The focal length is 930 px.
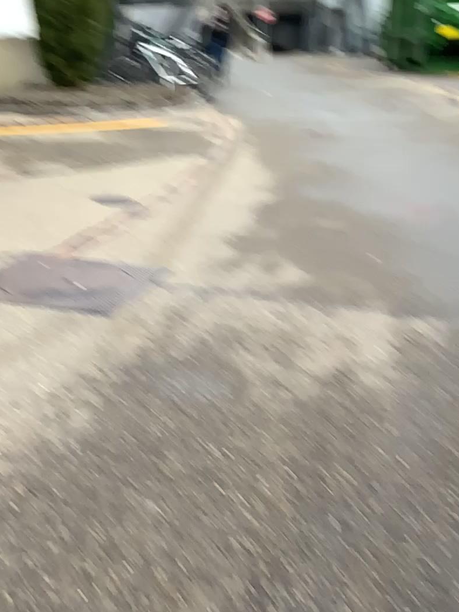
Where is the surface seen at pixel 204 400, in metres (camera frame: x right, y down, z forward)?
(-0.09, 0.34, 3.33)

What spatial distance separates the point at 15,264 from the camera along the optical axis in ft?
16.1

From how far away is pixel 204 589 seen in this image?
7.35 ft

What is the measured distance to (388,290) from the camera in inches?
183

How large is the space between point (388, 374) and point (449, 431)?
0.52 metres

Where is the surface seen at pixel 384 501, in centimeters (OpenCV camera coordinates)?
(45, 57, 270)

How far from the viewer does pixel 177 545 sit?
242cm

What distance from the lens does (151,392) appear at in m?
3.37

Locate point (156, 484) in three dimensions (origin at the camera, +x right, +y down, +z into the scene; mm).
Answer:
(-218, 526, 2727)

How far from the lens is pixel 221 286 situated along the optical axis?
4694 mm

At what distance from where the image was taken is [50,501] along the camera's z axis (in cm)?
260

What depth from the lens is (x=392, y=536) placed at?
8.28 ft

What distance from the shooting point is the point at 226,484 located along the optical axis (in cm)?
276
